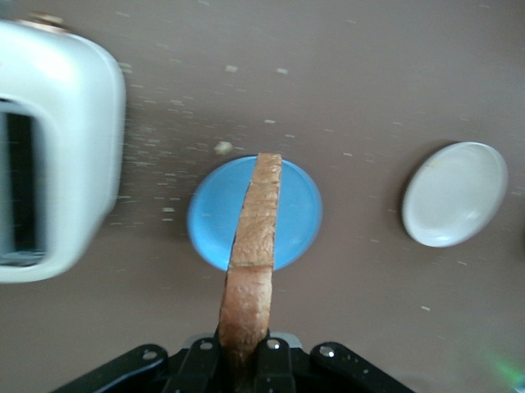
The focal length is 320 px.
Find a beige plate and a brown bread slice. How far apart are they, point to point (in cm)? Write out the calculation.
Beige plate: pixel (455, 194), depth ≈ 56.9 cm
Brown bread slice: pixel (254, 237), depth ≈ 14.5 cm
Difference across the image ≈ 34.9 cm
Depth difference = 56.9 - 14.5 = 42.4 cm
Total distance = √(difference across the image² + depth difference²) = √(34.9² + 42.4²) = 54.9 cm
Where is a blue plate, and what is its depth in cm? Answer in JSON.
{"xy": [295, 217], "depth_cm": 51.0}
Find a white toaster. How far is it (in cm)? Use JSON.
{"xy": [57, 147], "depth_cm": 25.4}
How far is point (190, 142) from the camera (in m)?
0.435
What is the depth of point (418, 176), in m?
0.527
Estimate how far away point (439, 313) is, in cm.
70.4
